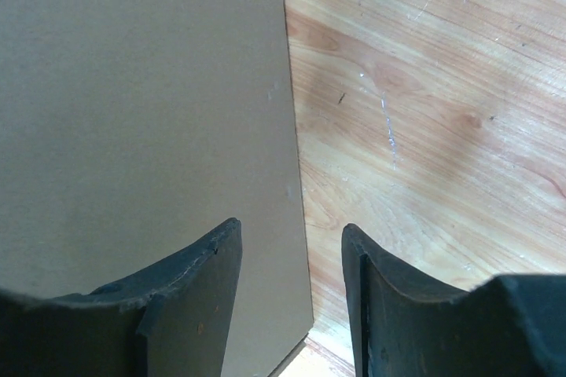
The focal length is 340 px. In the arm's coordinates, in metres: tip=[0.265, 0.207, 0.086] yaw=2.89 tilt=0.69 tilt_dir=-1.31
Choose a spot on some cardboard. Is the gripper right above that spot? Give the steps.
Cardboard: at (134, 129)
Going straight down, the gripper lands at: (338, 184)
Error right in the image ≈ -0.060 m
Error up in the image ≈ 0.044 m
Image right, in the arm's axes = (cos(yaw), sin(yaw)) = (cos(2.89), sin(2.89)) = (-0.969, 0.249)
Image up, in the arm's axes = (-sin(yaw), cos(yaw)) = (-0.249, -0.969)
Move = error right × image right + error up × image up = -0.060 × (-0.969, 0.249) + 0.044 × (-0.249, -0.969) = (0.047, -0.058) m
Goal = tip + move = (0.265, 0.207) + (0.047, -0.058) = (0.312, 0.149) m
Distance to move = √(0.047² + (-0.058)²) = 0.075 m
Lined up (within 0.02 m)? 0.075 ≥ 0.02, so no
